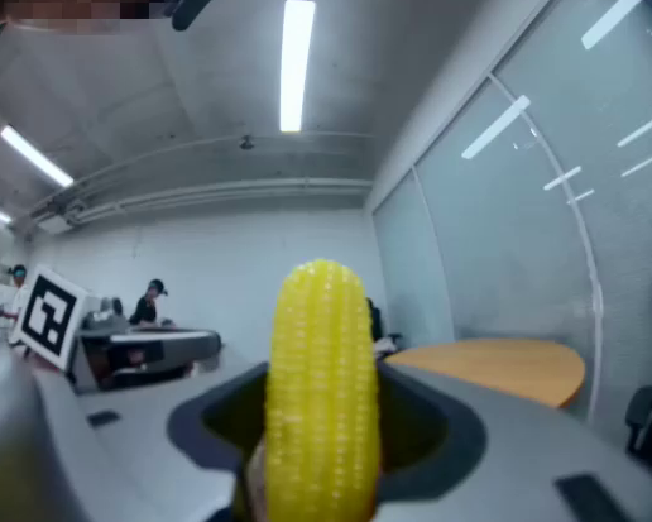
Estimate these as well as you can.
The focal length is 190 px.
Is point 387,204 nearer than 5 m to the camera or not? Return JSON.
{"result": true}

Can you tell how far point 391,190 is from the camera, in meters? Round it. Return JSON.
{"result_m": 2.19}

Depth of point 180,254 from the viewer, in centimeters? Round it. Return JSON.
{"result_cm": 244}

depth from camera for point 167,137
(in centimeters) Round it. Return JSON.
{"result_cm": 204}

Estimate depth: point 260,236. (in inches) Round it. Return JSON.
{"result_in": 105}

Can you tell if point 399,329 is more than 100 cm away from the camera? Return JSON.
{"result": true}

